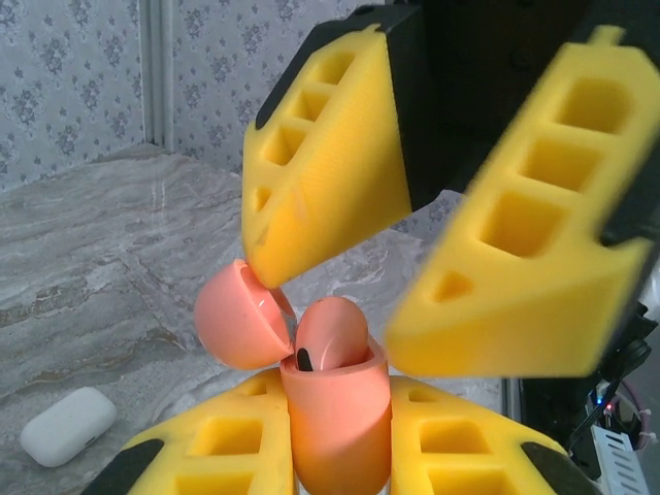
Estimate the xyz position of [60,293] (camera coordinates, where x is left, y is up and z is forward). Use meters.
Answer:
(0.299, -0.049, 0.436)

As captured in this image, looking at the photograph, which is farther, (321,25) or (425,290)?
(321,25)

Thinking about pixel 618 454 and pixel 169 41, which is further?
pixel 169 41

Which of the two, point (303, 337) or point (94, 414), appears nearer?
point (303, 337)

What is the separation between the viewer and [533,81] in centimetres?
10.0

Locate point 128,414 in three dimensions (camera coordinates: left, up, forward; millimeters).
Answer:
(176, -142, 342)

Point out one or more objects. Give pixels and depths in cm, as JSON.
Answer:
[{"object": "earbud", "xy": [332, 332], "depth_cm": 7.9}, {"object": "charging case", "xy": [338, 438], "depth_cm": 7.0}]

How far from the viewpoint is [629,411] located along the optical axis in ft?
1.512

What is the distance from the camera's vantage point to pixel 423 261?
2.119 feet

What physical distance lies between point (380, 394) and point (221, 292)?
1.34 inches

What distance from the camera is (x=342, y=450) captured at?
71 millimetres

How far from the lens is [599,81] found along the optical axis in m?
0.065

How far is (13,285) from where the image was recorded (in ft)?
1.417

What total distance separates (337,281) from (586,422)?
1.058ft

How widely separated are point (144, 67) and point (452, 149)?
80.9 cm

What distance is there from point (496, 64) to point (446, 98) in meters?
0.020

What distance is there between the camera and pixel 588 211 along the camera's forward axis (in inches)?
2.25

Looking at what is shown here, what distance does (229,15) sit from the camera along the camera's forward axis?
0.701 metres
